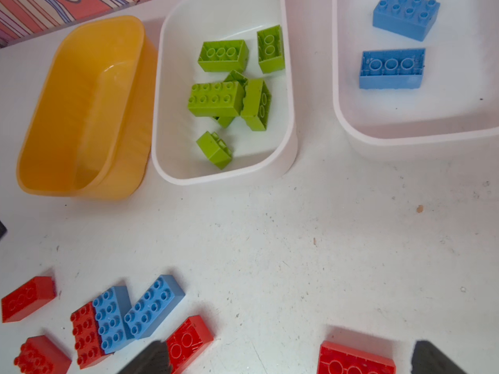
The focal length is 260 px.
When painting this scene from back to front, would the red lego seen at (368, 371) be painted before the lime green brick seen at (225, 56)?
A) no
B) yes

A

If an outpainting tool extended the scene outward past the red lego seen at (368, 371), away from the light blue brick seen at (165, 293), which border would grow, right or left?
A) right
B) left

A

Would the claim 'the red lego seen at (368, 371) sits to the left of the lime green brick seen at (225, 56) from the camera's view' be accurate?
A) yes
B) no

B

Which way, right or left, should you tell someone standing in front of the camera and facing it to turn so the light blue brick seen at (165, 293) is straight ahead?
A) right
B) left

A

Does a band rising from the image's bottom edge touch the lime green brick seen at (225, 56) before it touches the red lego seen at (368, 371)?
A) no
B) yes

A

